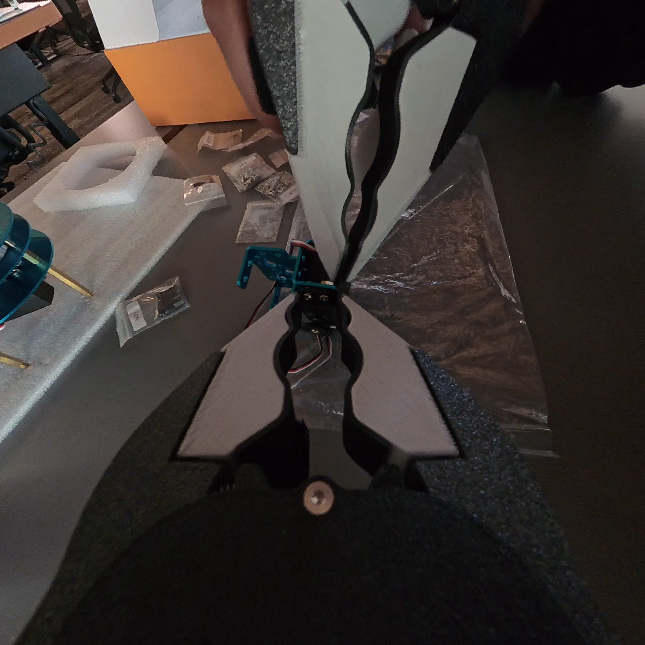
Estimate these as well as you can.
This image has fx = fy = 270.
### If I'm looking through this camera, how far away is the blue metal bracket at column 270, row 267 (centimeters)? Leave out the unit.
16.9

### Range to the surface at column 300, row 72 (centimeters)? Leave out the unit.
8.8

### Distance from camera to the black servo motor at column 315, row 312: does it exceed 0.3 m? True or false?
false

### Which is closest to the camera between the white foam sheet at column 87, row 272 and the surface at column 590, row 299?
surface at column 590, row 299

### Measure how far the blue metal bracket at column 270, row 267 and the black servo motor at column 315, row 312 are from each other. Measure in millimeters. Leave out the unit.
42

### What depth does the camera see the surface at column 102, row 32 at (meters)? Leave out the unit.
0.319

